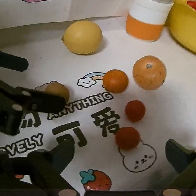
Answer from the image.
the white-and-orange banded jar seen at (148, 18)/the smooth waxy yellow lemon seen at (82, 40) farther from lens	The white-and-orange banded jar.
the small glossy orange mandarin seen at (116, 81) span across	3 cm.
